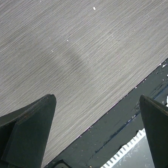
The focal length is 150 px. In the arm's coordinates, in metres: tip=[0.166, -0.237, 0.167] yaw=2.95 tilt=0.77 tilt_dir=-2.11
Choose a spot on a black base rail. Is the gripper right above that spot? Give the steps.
Black base rail: pixel (130, 123)
Where the gripper would land: (73, 76)
Error right in the picture ≈ 0.133 m
Error up in the picture ≈ -0.121 m
Picture right, in the arm's axes = (cos(yaw), sin(yaw)) = (cos(2.95), sin(2.95)) = (-0.982, 0.190)
Picture up, in the arm's axes = (-sin(yaw), cos(yaw)) = (-0.190, -0.982)
Move = error right × picture right + error up × picture up = 0.133 × (-0.982, 0.190) + (-0.121) × (-0.190, -0.982) = (-0.108, 0.144) m
Target = tip + move = (0.166, -0.237) + (-0.108, 0.144) = (0.058, -0.093) m
Length of the move = √((-0.108)² + 0.144²) = 0.180 m
Lined up (within 0.02 m)? 0.180 ≥ 0.02, so no
